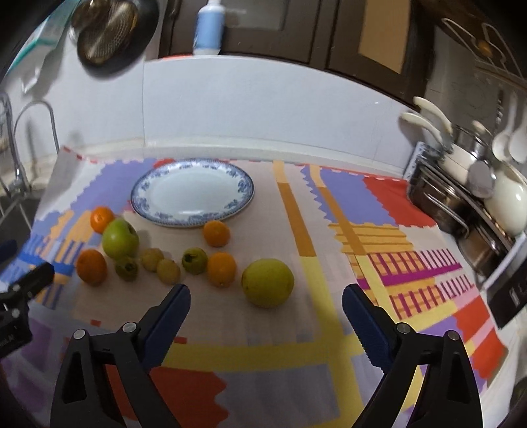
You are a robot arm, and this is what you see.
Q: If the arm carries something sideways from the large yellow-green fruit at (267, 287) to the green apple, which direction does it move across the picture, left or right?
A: left
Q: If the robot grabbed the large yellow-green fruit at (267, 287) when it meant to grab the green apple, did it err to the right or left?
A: right
